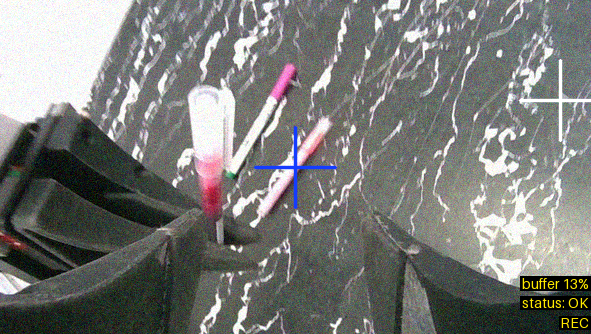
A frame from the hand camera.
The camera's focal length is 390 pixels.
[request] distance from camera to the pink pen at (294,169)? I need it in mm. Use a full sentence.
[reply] The pink pen at (294,169) appears at a camera distance of 402 millimetres.
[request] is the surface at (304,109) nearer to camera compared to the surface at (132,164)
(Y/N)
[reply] N
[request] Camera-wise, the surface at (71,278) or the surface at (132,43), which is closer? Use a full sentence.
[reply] Comparing the surface at (71,278) with the surface at (132,43), the nearer to the camera is the surface at (71,278).
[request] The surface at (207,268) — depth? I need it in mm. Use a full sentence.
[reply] In this image, the depth of the surface at (207,268) is roughly 215 millimetres.
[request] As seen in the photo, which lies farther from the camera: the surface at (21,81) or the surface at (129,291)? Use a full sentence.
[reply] Seen from the camera, of the surface at (21,81) and the surface at (129,291) the further one is the surface at (21,81).
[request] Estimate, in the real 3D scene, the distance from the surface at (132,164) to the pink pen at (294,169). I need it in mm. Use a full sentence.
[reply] Measured point to point, the surface at (132,164) and the pink pen at (294,169) are 216 millimetres apart.
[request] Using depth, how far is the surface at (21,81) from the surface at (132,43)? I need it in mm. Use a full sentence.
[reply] The direct distance between the surface at (21,81) and the surface at (132,43) works out to 165 millimetres.
